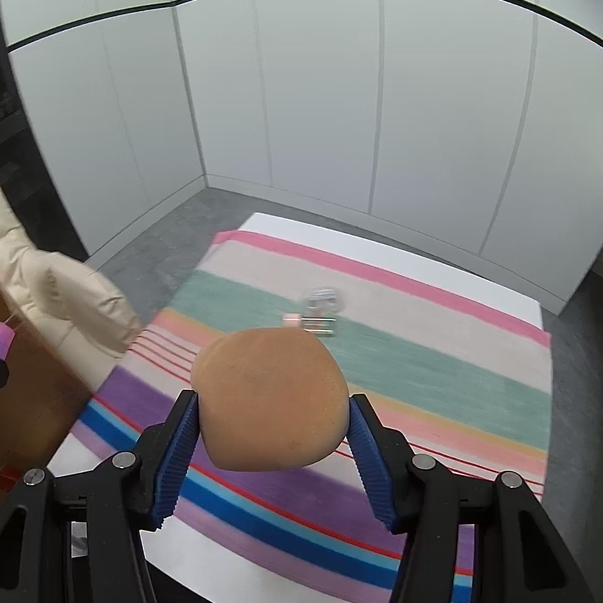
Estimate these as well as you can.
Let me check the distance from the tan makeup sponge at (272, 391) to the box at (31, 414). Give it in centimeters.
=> around 32.3 centimeters
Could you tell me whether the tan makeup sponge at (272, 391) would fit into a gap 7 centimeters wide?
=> yep
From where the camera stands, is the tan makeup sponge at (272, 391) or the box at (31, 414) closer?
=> the tan makeup sponge
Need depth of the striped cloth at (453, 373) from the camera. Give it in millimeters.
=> around 334 millimeters
